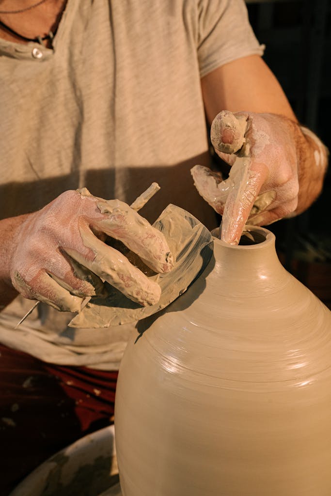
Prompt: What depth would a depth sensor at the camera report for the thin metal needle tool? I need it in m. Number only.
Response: 0.600

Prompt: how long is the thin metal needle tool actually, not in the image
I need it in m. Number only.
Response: 0.165

